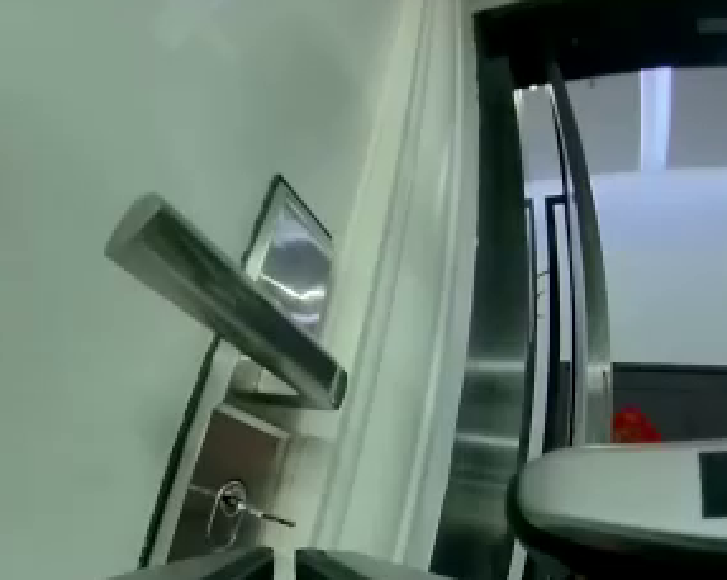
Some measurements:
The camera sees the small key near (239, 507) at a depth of 0.175 m.
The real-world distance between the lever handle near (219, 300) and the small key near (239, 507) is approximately 0.126 m.
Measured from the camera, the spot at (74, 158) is 0.133 m away.
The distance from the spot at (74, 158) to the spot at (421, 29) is 0.537 m.
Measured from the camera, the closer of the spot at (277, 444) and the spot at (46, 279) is the spot at (46, 279).
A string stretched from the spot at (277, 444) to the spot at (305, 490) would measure 0.037 m.
